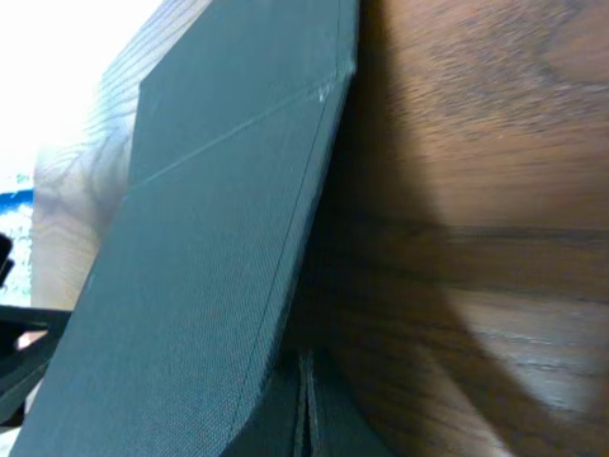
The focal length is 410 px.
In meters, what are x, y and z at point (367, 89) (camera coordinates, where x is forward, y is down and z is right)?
(0.114, -0.039, 0.017)

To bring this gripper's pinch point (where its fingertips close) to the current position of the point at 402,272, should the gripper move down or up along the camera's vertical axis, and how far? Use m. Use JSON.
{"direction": "up", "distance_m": 0.023}

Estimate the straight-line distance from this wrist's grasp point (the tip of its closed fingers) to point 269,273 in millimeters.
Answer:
27

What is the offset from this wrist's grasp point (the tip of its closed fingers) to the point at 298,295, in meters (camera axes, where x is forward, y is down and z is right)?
(0.041, -0.012, -0.001)

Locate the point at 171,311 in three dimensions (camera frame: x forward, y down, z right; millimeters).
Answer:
(138, 28, -45)

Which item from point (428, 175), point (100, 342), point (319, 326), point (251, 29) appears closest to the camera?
point (428, 175)

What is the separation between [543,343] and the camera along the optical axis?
0.08m

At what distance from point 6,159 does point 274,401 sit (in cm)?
93.6

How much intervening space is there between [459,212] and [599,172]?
27 millimetres

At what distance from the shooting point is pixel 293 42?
134 millimetres

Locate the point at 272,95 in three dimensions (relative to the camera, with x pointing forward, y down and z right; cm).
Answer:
(13.8, -4.5, -1.1)

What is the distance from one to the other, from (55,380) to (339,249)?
0.573 ft

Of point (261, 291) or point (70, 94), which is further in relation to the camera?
point (70, 94)

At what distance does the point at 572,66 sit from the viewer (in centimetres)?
7.5

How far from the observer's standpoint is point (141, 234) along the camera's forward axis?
0.20 m

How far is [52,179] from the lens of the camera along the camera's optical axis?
0.58m

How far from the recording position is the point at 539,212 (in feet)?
0.26

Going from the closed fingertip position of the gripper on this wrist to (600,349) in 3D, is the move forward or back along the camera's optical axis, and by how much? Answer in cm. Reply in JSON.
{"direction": "back", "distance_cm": 2.4}

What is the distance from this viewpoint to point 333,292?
12.4 cm

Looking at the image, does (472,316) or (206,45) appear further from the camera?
(206,45)

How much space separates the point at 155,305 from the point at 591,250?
13.4 cm

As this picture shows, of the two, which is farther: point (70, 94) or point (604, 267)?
point (70, 94)

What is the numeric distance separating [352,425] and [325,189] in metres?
0.08

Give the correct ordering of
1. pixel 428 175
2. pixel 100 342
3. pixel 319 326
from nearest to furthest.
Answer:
1. pixel 428 175
2. pixel 319 326
3. pixel 100 342

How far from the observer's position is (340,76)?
0.11 metres

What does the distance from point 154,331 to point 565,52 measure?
5.46 inches

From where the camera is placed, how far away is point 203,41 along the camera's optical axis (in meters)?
0.19
